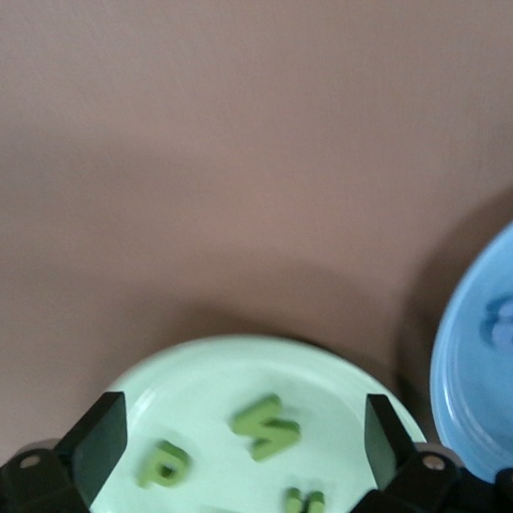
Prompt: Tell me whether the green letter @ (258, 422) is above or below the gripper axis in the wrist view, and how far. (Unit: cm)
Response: Down 3.5 centimetres

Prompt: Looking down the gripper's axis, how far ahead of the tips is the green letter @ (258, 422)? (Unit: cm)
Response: 6.6 centimetres

